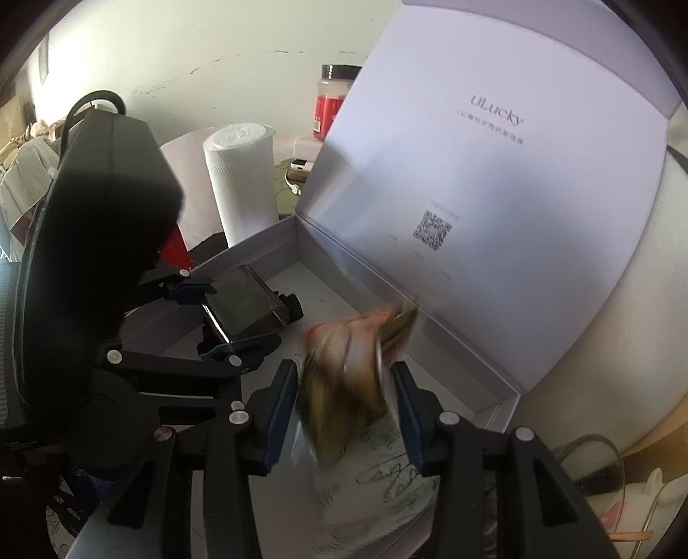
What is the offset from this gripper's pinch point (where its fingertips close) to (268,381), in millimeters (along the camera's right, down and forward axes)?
(-56, 27, 57)

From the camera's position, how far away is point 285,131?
0.36 meters

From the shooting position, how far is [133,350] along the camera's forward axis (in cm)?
16.2

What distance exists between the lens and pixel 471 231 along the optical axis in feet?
0.46

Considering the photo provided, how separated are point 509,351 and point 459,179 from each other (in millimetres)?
110

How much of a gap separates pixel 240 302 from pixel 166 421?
90 millimetres

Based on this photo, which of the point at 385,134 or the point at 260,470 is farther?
the point at 385,134

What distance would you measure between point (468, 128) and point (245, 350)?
188 millimetres

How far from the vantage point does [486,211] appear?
0.434 ft

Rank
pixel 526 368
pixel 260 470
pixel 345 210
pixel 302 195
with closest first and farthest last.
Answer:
1. pixel 260 470
2. pixel 526 368
3. pixel 345 210
4. pixel 302 195

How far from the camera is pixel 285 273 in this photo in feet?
0.81

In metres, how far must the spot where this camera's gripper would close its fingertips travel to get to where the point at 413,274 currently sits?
0.08

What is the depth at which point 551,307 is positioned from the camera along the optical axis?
0.12 metres

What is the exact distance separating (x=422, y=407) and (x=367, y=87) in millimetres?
213

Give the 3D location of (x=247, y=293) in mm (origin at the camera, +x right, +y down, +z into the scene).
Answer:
(-60, -3, 159)

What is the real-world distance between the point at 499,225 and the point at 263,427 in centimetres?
15.3

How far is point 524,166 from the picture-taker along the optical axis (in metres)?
0.11

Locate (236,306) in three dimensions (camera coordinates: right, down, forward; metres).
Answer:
(-0.064, 0.005, 0.153)

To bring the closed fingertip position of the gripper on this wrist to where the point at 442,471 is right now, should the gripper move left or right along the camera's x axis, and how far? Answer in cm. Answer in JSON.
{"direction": "right", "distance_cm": 2.8}

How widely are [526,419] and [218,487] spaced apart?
0.20 metres

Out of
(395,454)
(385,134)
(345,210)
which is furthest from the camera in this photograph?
(345,210)

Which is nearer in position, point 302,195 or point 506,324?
point 506,324

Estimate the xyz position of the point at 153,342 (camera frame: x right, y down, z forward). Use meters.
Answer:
(-0.155, 0.037, 0.176)

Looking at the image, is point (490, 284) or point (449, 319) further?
point (449, 319)

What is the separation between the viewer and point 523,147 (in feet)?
0.35

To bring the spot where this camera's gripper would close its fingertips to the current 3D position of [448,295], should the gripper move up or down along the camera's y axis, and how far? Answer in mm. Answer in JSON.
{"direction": "up", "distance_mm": 38}

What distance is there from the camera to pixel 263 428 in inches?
2.90
